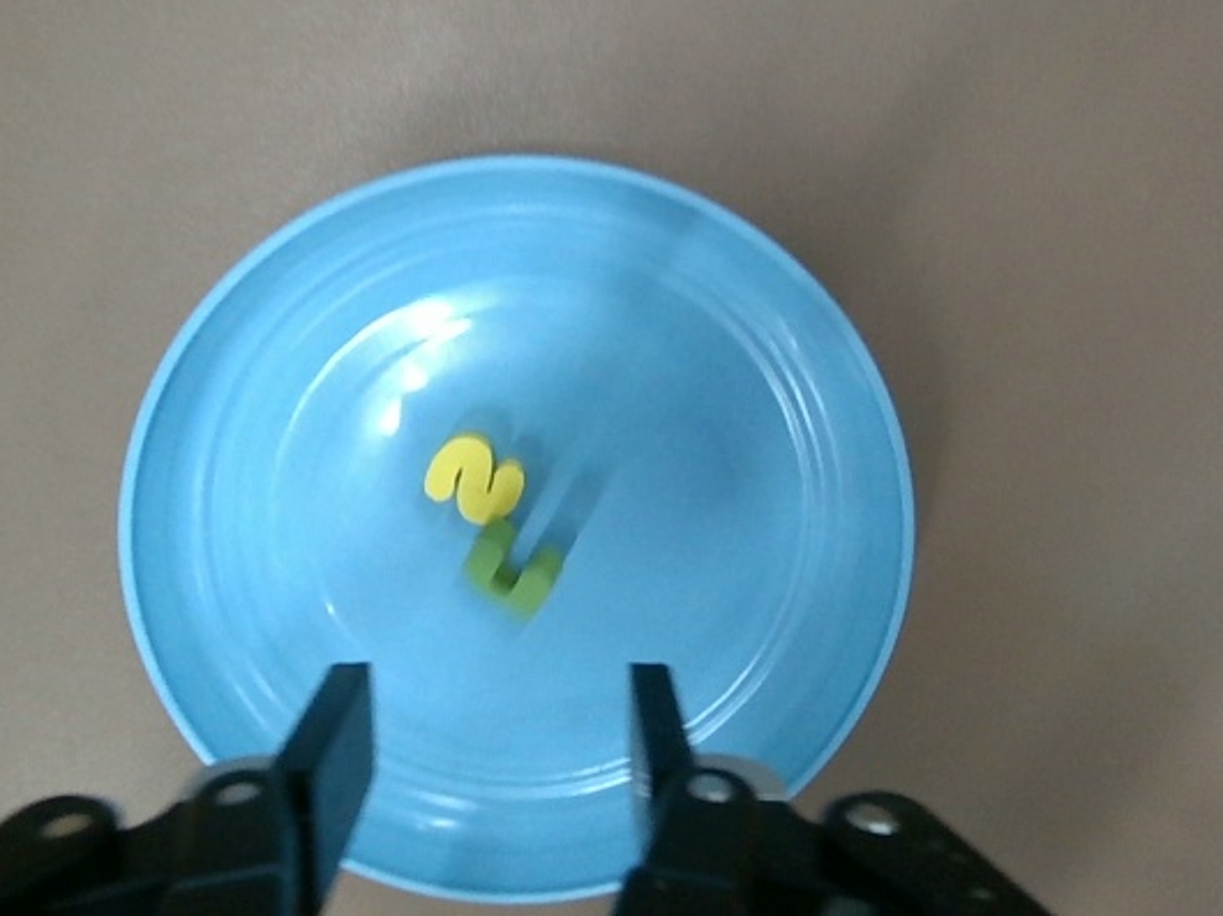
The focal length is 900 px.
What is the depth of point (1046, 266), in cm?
23.6
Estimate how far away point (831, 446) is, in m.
0.227
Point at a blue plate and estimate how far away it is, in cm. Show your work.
Location: (575, 314)
Edge pixels: (170, 707), (855, 335)
Apparent size = √((855 - 170)² + (707 - 335)²) = 779 px
Real size ≈ 19.4 cm
Depth = focal length · real size / apparent size = 900 · 19.4 / 779 = 22.4 cm
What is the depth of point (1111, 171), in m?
0.232
